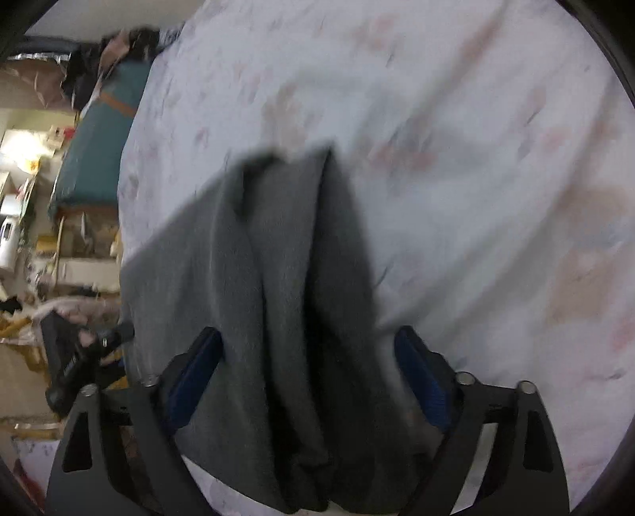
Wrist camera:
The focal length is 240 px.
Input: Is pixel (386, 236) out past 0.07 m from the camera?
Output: Yep
